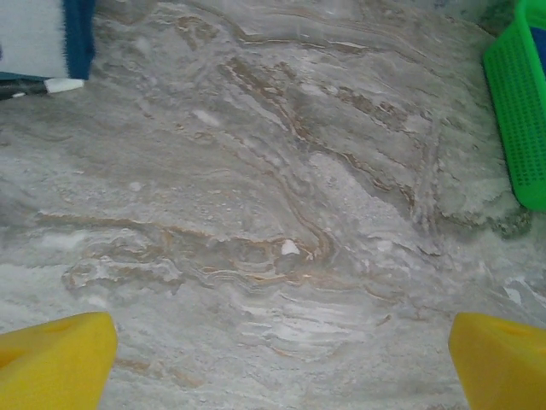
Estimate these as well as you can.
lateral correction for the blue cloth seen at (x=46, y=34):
left
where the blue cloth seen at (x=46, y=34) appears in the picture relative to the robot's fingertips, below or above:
above
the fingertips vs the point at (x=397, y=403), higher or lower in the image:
higher
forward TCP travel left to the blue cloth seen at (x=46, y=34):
21.4cm
